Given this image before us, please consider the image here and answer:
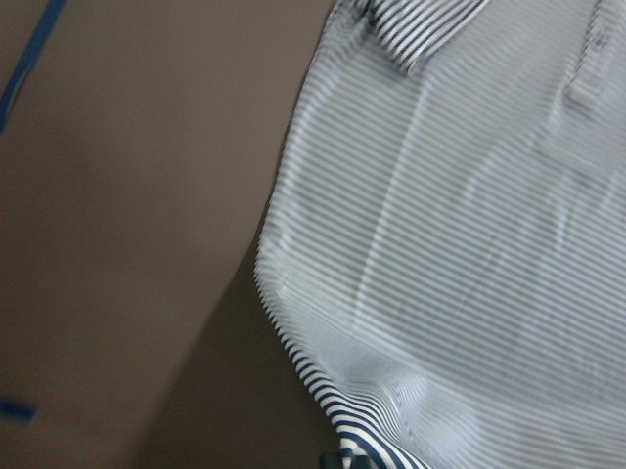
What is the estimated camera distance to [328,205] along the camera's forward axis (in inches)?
12.77

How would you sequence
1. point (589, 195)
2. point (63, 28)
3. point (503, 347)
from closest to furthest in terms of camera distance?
point (63, 28) → point (503, 347) → point (589, 195)

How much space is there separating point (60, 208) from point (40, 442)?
14.8 centimetres

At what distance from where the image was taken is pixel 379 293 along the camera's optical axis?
327mm

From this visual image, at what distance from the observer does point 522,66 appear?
1.202 feet

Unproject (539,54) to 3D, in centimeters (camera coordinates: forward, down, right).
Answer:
(37.0, -14.9, 18.4)

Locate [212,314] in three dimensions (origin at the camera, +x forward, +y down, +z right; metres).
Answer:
(0.307, 0.052, -0.068)

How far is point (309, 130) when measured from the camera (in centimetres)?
32.8

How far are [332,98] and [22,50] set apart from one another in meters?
0.207

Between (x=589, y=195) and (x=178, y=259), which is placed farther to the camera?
(x=589, y=195)

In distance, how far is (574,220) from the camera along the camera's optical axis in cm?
36.4

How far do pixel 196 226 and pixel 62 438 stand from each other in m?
0.158

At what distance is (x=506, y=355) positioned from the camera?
0.342m

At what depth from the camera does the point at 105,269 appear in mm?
298

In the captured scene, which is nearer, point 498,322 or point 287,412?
point 287,412

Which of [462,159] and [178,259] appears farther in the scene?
[462,159]

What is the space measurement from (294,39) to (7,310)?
26.6 centimetres

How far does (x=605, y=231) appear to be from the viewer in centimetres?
36.9

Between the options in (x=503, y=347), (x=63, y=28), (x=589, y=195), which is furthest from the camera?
(x=589, y=195)

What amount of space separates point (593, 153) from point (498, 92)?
9.4cm

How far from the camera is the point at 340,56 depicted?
0.336 m

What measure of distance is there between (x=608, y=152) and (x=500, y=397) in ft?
0.716

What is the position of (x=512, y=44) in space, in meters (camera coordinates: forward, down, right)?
(0.365, -0.155, 0.160)
